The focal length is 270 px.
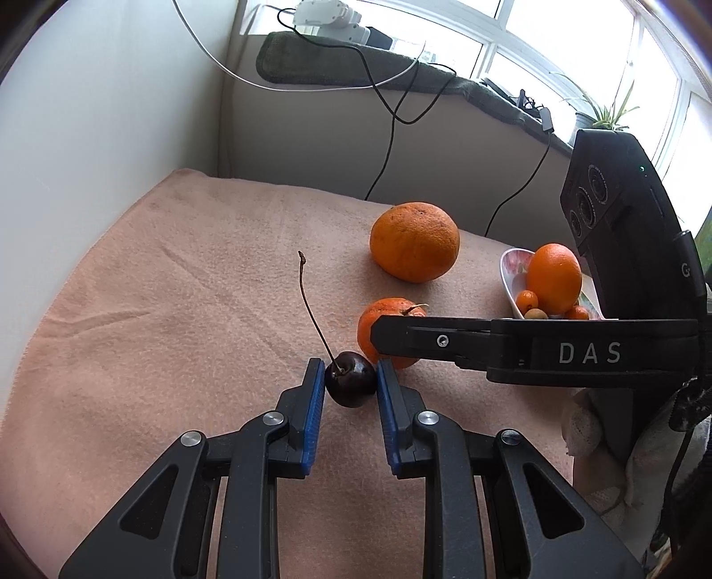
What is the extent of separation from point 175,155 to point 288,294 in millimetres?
248

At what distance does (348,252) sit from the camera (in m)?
0.23

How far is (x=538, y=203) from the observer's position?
1.386 feet

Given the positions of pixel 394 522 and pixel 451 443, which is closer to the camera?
pixel 451 443

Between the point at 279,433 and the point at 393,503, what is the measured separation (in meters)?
0.08

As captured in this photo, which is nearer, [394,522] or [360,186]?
[394,522]

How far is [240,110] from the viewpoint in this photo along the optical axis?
1.068 ft

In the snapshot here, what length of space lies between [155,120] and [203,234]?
0.15m

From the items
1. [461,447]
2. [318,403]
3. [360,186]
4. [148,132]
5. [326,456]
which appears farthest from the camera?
[360,186]

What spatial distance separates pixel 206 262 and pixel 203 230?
41 mm

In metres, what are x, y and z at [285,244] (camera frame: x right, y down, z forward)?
(-0.053, -0.042, 0.216)

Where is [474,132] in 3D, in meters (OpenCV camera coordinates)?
(0.195, -0.257, 0.344)

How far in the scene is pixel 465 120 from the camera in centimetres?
33.0

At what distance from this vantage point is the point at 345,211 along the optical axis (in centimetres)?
27.1

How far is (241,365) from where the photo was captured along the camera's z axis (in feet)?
0.46

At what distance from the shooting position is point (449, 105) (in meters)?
0.32

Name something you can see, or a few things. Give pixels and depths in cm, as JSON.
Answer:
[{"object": "cherry", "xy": [350, 379], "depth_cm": 11.1}, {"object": "cloth-covered tabletop", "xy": [178, 276], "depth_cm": 16.7}]

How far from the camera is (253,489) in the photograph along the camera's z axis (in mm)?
49
